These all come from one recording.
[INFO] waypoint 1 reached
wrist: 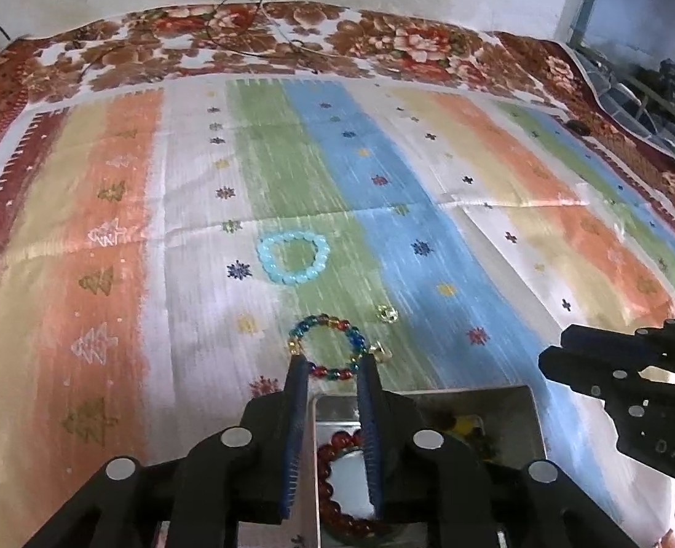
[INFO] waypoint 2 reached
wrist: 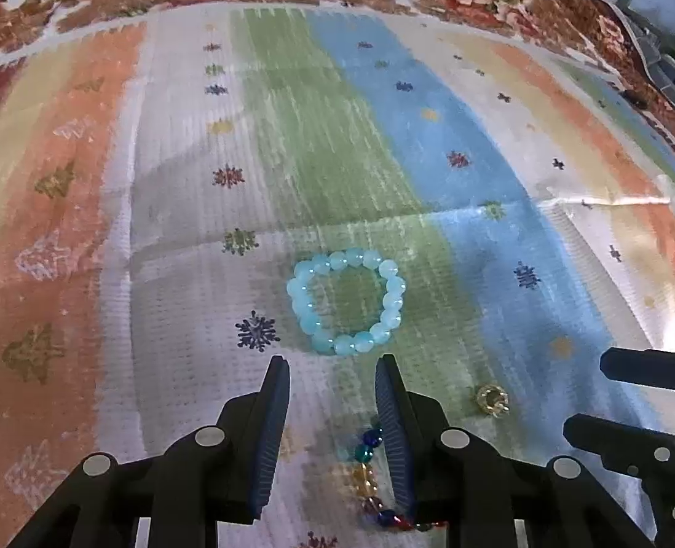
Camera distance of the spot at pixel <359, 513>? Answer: The z-distance from the camera to the spot at pixel <359, 513> is 6.0 inches.
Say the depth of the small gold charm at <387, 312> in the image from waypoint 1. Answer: The depth at the small gold charm at <387, 312> in the image from waypoint 1 is 13.2 inches.
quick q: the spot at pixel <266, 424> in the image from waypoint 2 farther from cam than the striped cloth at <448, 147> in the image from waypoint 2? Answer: no
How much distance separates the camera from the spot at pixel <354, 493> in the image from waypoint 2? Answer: The spot at pixel <354, 493> in the image from waypoint 2 has a depth from the camera of 6.2 inches.
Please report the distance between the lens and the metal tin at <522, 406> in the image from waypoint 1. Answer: The depth at the metal tin at <522, 406> in the image from waypoint 1 is 8.4 inches.
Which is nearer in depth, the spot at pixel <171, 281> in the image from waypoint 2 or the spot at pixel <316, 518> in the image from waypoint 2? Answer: In the comparison between the spot at pixel <171, 281> in the image from waypoint 2 and the spot at pixel <316, 518> in the image from waypoint 2, the closer to the camera is the spot at pixel <316, 518> in the image from waypoint 2.
